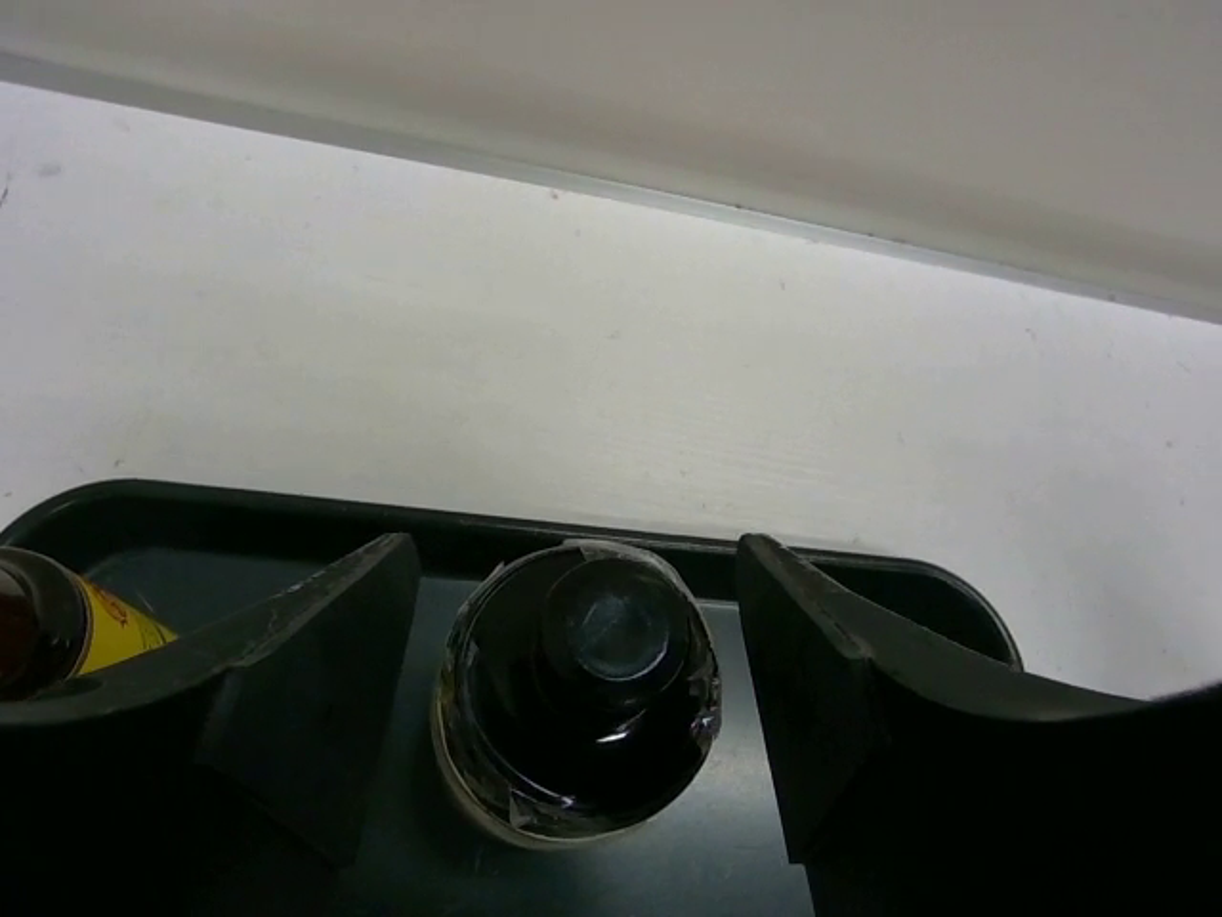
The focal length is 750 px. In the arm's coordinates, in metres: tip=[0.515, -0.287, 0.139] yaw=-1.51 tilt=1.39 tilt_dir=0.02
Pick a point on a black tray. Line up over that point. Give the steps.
Black tray: at (184, 553)
Where the gripper would land: (567, 564)
Offset right in the picture ~ -0.111 m
Offset up in the picture ~ 0.038 m
Picture right, in the arm's axes = (cos(yaw), sin(yaw)) = (cos(-1.51), sin(-1.51)) = (0.061, -0.998)
Picture up, in the arm's axes = (-sin(yaw), cos(yaw)) = (0.998, 0.061)
Move = offset right * picture right + offset up * picture up = -0.111 * (0.061, -0.998) + 0.038 * (0.998, 0.061) = (0.031, 0.113) m
Goal = tip + move = (0.515, -0.287) + (0.031, 0.113) = (0.546, -0.174) m
Distance to move = sqrt(0.031**2 + 0.113**2) = 0.117 m
Lined up to begin with (within 0.02 m)? 0.117 >= 0.02, so no
